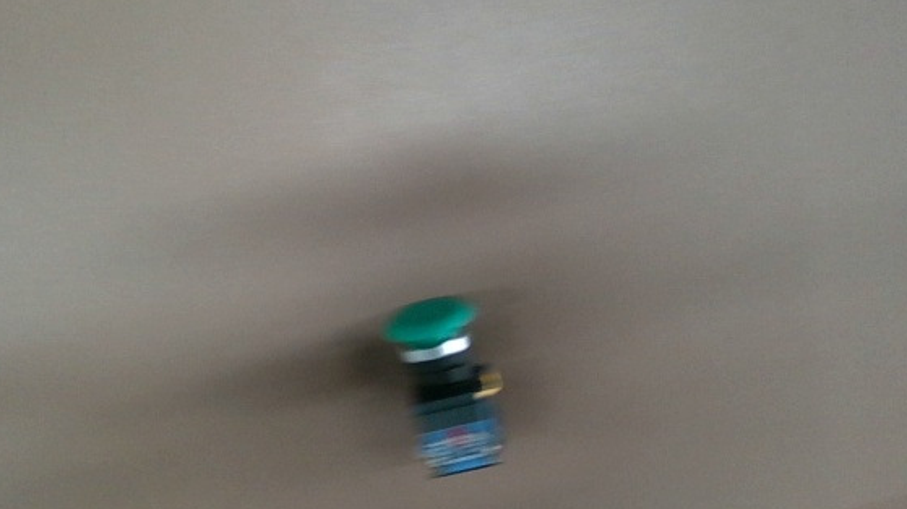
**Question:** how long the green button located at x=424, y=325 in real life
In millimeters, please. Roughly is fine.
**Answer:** Roughly 43 mm at its longest.

